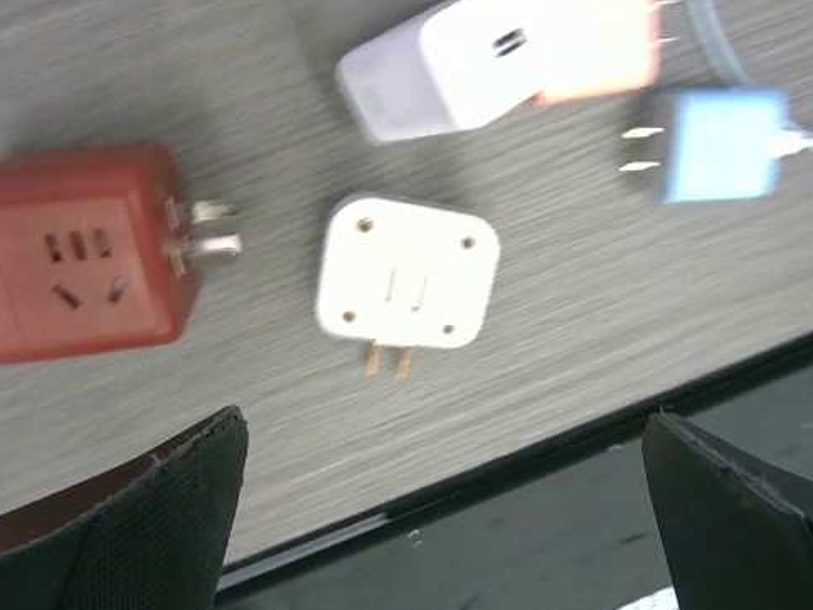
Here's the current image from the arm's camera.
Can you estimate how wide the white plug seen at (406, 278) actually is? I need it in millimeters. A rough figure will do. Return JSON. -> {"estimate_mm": 65}
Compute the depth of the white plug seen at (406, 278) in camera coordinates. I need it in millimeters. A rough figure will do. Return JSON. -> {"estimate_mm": 255}
